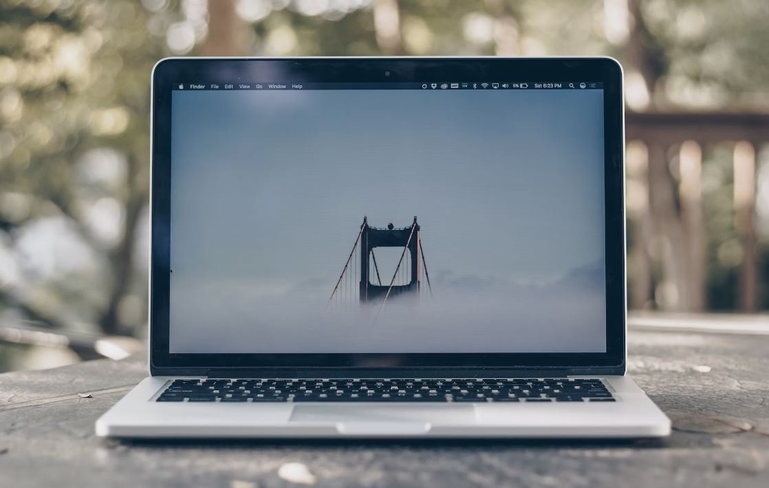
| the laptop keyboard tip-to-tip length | 27.3 centimetres |
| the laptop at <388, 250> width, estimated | 31.0 centimetres |
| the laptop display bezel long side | 31.0 centimetres |
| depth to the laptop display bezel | 60.8 centimetres |
